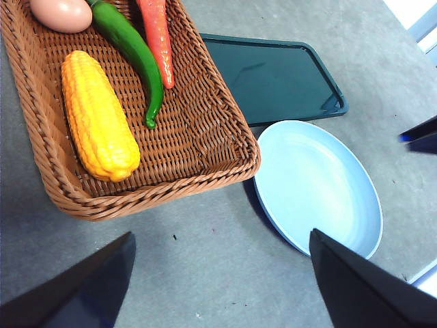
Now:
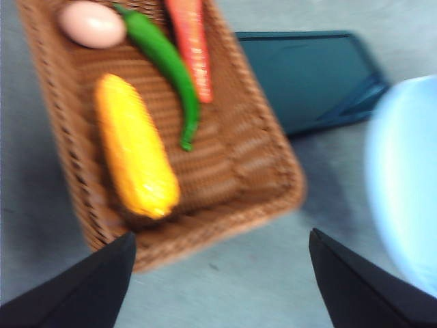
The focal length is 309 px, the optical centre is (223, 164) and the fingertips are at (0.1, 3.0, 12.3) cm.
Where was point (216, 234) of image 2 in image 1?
[176, 190]
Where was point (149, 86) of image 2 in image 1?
[115, 70]
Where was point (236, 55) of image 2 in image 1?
[198, 44]
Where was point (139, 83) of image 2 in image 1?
[106, 67]
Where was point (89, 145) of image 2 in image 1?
[53, 114]
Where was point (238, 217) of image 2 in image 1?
[201, 179]
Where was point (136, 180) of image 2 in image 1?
[99, 142]
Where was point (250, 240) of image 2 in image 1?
[212, 214]
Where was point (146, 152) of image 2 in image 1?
[111, 117]
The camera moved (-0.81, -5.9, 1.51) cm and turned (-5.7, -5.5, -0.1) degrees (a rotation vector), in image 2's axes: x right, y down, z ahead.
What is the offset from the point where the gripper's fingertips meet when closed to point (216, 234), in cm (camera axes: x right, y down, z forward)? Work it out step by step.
Same point in image 1: (176, 190)
Lens distortion: small
Without the rotation = (176, 190) rotated by (5.7, 5.5, 0.1) degrees = (206, 159)
Disparity in y = 159 - 234 = -75 px
Pixels from centre = 159 - 164 = -5 px
Depth = (focal length * move down - pixels from centre * move ahead) / disparity = (309 * (-5.9) - (-5) * 1.51) / (-75) = (-1823.1 - (-7.55)) / (-75) = -1815.55 / (-75) = 24.2 cm
Right of the camera = (x - centre x) * depth / focal length = (216 - 223) * 24.2 / 309 = -0.5 cm
Down from the camera = (y - centre y) * depth / focal length = (234 - 164) * 24.2 / 309 = 5.5 cm
From the fingertips = (right, down, depth) - fingertips = (-0.5, 5.5, 24.2) - (0.1, 3.0, 12.3) = (-0.6, 2.5, 11.9) cm
Would the fingertips close on that exact spot? no
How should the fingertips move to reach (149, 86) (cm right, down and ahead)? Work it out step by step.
Same point in image 1: (115, 70)
Lens distortion: small
Without the rotation = (115, 70) rotated by (5.7, 5.5, 0.1) degrees = (144, 38)
Disparity in y = 38 - 86 = -48 px
Pixels from centre = 38 - 164 = -126 px
Depth = (focal length * move down - pixels from centre * move ahead) / disparity = (309 * (-5.9) - (-126) * 1.51) / (-48) = (-1823.1 - (-190.26)) / (-48) = -1632.84 / (-48) = 34.0 cm
Right of the camera = (x - centre x) * depth / focal length = (149 - 223) * 34.0 / 309 = -8.1 cm
Down from the camera = (y - centre y) * depth / focal length = (86 - 164) * 34.0 / 309 = -8.6 cm
From the fingertips = (right, down, depth) - fingertips = (-8.1, -8.6, 34.0) - (0.1, 3.0, 12.3) = (-8.2, -11.6, 21.7) cm
Would the fingertips close on that exact spot? no
